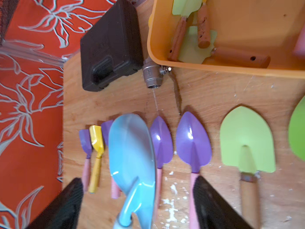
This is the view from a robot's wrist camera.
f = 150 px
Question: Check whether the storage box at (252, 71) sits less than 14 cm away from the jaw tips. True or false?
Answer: false

